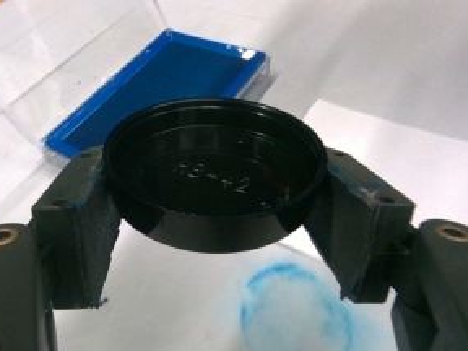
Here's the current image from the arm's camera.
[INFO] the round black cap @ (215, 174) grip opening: 4.8 centimeters.
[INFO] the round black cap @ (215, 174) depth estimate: 9.3 centimeters.
